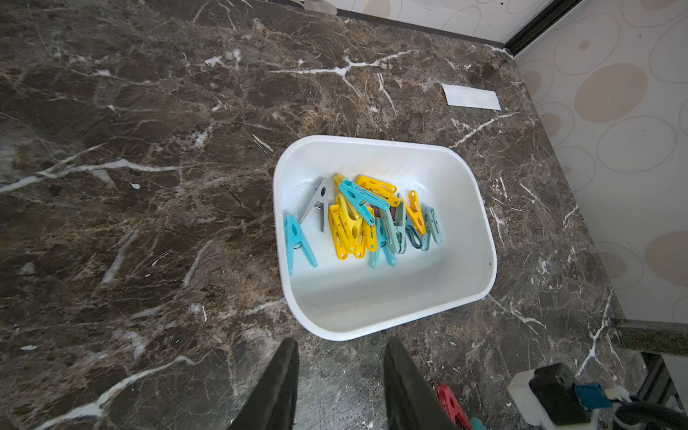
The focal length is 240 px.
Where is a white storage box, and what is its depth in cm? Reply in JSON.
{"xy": [347, 300], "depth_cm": 25.5}
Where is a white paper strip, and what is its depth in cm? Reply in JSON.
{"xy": [462, 96], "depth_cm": 44.0}
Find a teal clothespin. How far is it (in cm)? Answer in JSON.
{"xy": [295, 235], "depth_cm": 23.8}
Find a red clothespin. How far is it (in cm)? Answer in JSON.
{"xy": [448, 399], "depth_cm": 26.5}
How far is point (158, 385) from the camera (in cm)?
18.2
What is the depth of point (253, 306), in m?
0.221
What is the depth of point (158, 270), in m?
0.199
